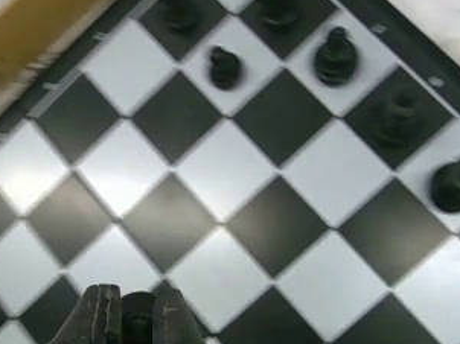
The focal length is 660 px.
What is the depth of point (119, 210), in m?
0.284
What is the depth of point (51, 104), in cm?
29.8
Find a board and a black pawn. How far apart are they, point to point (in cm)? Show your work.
Board: pixel (242, 192), depth ~ 27.1 cm
Black pawn: pixel (337, 54), depth ~ 25.0 cm
Gap in the image plane ~ 6.2 cm
Depth gap = 27.1 - 25.0 = 2.1 cm
Straight-line distance = sqrt(gap in the image plane**2 + depth gap**2) = sqrt(6.2**2 + 2.1**2) = 6.5 cm
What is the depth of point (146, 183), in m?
0.282
